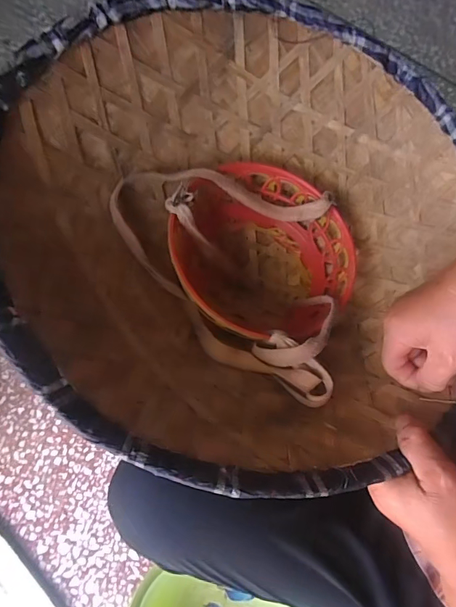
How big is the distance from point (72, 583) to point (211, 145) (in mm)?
712

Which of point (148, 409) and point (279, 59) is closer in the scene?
point (148, 409)

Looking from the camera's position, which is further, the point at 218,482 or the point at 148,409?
the point at 148,409

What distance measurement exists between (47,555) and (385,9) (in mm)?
1390

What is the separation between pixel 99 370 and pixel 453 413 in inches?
10.46

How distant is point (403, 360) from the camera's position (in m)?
0.320

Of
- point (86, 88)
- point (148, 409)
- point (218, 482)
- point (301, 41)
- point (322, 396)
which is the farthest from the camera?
point (301, 41)

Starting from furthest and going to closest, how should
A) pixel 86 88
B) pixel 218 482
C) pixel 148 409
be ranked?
1. pixel 86 88
2. pixel 148 409
3. pixel 218 482

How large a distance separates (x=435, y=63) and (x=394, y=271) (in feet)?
2.863

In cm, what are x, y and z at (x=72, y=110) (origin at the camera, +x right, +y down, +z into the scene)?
(-11.8, -15.1, 37.2)

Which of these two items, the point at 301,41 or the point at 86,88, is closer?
the point at 86,88

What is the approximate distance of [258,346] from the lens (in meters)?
0.357

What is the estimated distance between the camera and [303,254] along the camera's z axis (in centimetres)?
46.4

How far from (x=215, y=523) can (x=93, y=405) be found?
13.9cm

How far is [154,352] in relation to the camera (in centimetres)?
34.5

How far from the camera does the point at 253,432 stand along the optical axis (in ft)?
1.010

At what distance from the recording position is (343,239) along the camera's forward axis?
423mm

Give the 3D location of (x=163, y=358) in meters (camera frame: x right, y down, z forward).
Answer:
(-0.047, 0.046, 0.345)

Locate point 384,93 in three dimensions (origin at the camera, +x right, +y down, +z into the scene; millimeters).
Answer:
(161, -209, 419)

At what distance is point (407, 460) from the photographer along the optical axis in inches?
11.02

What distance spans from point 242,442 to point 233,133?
30.8 cm

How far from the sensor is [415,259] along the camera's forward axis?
1.328ft

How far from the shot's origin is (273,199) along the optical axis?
453mm
